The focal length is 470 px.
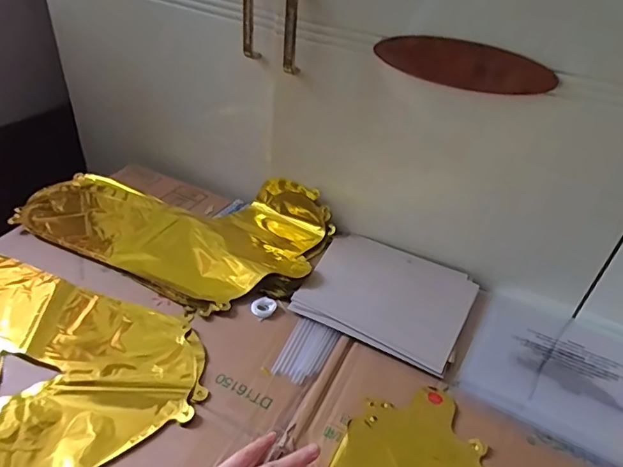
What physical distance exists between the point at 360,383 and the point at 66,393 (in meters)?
0.293

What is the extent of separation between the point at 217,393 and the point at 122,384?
97 millimetres

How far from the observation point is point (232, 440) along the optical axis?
43.5 cm

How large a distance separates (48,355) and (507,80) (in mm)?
568

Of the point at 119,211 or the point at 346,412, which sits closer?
the point at 346,412

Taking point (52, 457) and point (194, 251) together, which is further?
point (194, 251)

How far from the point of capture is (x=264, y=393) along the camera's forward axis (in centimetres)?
47.7

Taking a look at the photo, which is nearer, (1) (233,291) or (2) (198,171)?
(1) (233,291)

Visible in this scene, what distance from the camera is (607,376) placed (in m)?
0.539

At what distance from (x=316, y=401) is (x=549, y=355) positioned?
0.289 meters

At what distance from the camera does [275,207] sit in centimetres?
73.6

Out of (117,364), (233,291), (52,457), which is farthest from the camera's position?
(233,291)

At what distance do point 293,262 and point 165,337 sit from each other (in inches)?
7.62

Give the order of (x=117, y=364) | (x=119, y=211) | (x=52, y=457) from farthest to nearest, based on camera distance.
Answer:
(x=119, y=211)
(x=117, y=364)
(x=52, y=457)

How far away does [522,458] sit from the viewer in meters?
0.447

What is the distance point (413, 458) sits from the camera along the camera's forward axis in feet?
1.408

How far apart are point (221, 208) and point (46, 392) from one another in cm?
36.5

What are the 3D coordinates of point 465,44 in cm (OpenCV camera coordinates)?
(16.8, -20.5, 50.7)

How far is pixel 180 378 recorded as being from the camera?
18.78 inches

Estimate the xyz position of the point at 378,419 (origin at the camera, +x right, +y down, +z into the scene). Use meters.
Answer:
(0.066, 0.183, 0.459)

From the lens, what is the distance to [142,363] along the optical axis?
49.0 centimetres

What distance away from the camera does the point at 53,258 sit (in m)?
0.620

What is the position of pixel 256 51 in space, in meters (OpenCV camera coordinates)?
(-0.074, -0.244, 0.624)
